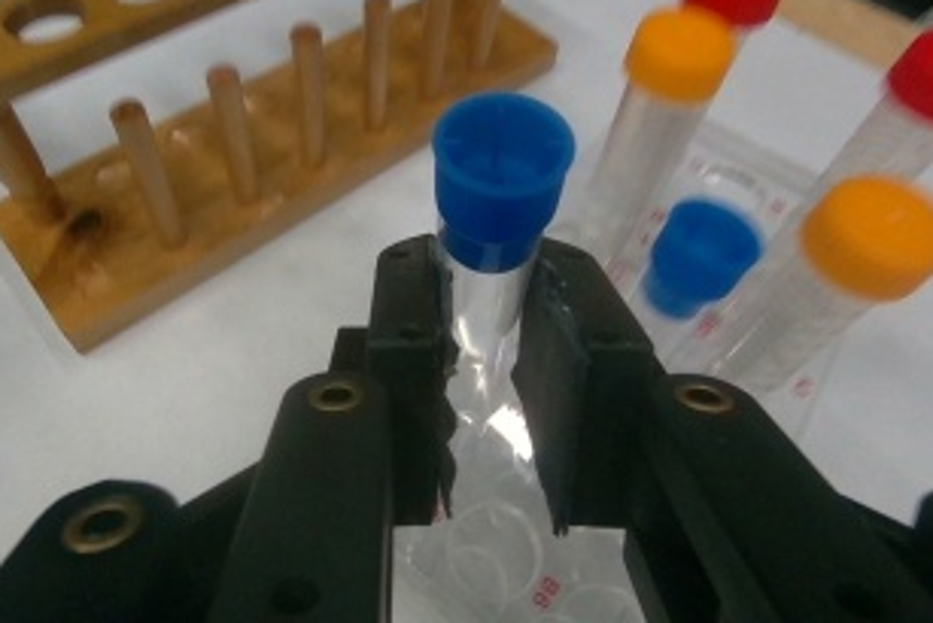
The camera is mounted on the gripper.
**If this photo were rotated 180 degrees, which side of the blue cap located at (502,138) would the orange cap located at (879,238) be on: left or right? Answer in JSON.**
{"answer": "left"}

**Reading this photo right to left, which comes first, the blue cap located at (502,138) or the orange cap located at (879,238)? Answer in JSON.**
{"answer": "the orange cap"}

